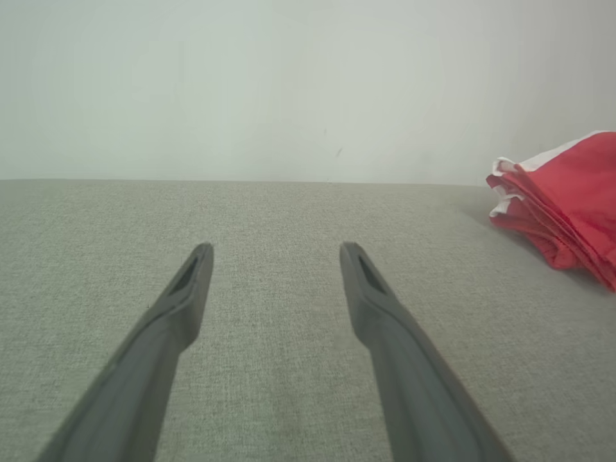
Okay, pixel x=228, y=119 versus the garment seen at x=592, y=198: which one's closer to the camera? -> garment seen at x=592, y=198
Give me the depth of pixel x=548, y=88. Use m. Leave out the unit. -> 0.640
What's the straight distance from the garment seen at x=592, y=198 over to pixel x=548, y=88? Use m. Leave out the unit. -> 0.456
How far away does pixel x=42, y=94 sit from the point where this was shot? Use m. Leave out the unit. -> 0.424
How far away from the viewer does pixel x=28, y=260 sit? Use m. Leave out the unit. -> 0.211
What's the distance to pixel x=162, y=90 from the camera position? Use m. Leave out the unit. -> 0.473
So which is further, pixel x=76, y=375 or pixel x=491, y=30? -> pixel x=491, y=30
